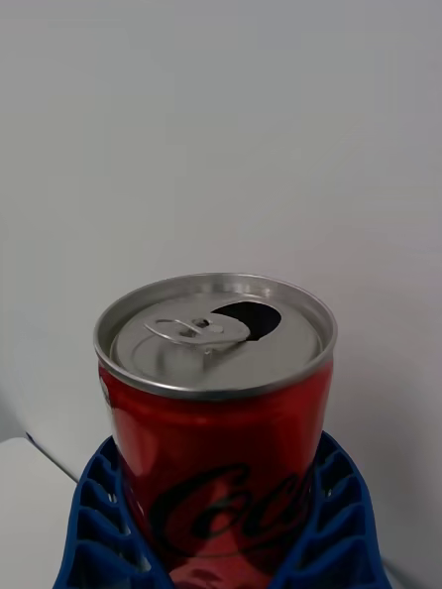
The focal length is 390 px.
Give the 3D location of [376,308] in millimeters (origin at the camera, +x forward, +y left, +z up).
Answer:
(145, -58, -5)

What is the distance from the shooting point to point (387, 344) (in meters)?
0.148

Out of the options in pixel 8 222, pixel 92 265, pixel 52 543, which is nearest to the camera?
pixel 92 265

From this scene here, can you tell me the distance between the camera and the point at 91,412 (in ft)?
1.316

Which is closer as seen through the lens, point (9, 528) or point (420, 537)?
point (420, 537)

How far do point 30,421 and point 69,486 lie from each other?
12.2 cm

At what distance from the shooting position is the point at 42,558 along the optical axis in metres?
0.463

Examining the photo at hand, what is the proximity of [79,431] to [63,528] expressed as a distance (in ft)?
0.520

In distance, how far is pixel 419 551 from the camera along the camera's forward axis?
18.1cm

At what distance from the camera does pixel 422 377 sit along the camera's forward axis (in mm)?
144

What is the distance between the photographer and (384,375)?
154 mm

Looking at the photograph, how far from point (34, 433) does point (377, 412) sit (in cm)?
61.5

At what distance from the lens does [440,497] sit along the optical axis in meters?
0.160

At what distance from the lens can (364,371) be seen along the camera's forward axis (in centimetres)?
16.0

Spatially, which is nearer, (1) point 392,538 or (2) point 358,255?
(2) point 358,255

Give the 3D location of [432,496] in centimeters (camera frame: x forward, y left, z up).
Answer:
(16.3, -9.1, -8.6)

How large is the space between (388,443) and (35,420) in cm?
55.6
